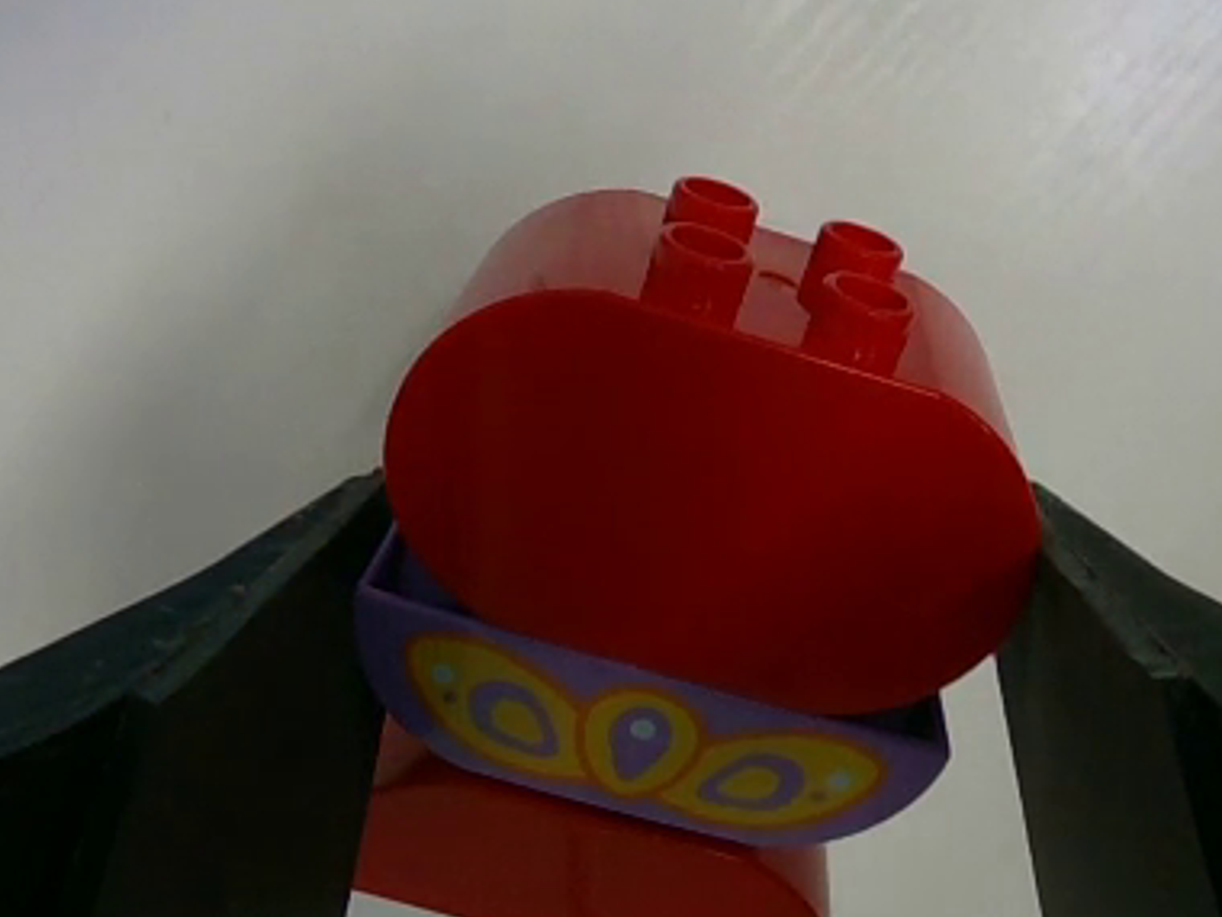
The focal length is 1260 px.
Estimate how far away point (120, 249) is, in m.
0.184
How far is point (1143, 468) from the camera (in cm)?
22.0
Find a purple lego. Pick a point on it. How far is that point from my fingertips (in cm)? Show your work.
Where the fingertips would meet: pixel (694, 506), depth ~ 14.9 cm
Purple lego: pixel (522, 709), depth ~ 13.0 cm
Forward = object depth - fingertip depth = 13.0 - 14.9 = -1.9 cm
Right of the fingertips ~ -1.7 cm
Down from the fingertips ~ 1.9 cm
Distance = sqrt(forward**2 + right**2 + down**2) = sqrt((-1.9)**2 + (-1.7)**2 + 1.9**2) = 3.2 cm
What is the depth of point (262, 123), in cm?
18.2
